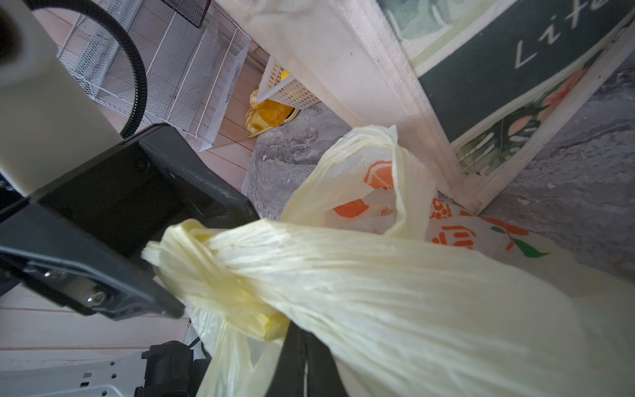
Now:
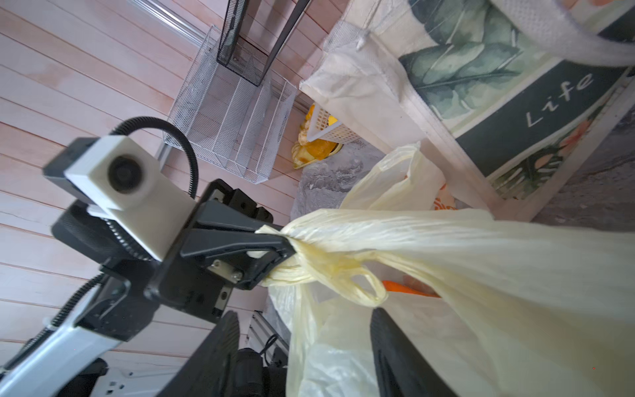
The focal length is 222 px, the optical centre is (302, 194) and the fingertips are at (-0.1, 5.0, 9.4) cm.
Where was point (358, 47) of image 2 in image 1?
out of view
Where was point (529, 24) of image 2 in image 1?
out of view
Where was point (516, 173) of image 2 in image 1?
[486, 139]
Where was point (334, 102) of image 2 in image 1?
[259, 22]
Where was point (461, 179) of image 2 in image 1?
[420, 143]
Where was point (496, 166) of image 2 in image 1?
[465, 127]
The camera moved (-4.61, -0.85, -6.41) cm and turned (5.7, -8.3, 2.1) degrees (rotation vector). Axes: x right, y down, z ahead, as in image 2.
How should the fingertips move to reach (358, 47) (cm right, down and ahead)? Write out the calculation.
Same point in image 1: out of view, so can't triangulate
Depth ≈ 13.7 cm
Right of the camera ≈ 3.5 cm
Down from the camera ≈ -8.5 cm
Offset = (right, down, depth) - fingertips = (3.5, -8.5, 13.7) - (-0.1, 5.0, 9.4) = (3.6, -13.5, 4.3) cm
Between the fingers? no
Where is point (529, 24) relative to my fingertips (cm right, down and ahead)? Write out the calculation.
Same point in image 1: out of view, so can't triangulate
Depth ≈ 11.9 cm
Right of the camera ≈ 12.2 cm
Down from the camera ≈ -8.5 cm
Offset = (right, down, depth) - fingertips = (12.2, -8.5, 11.9) - (-0.1, 5.0, 9.4) = (12.3, -13.5, 2.5) cm
Between the fingers? no
